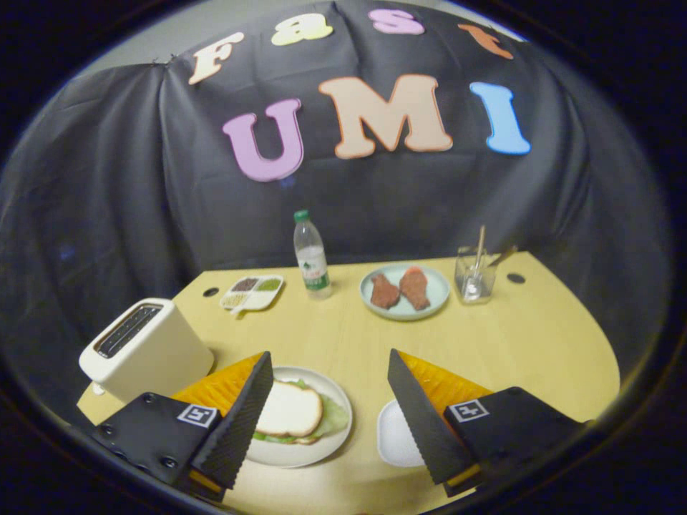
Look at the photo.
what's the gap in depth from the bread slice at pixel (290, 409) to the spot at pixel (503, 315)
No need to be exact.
approx. 6 inches

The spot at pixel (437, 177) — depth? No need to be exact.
approx. 23 inches

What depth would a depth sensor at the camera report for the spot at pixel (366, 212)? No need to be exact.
approx. 26 inches

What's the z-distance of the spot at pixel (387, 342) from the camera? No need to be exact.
approx. 15 inches

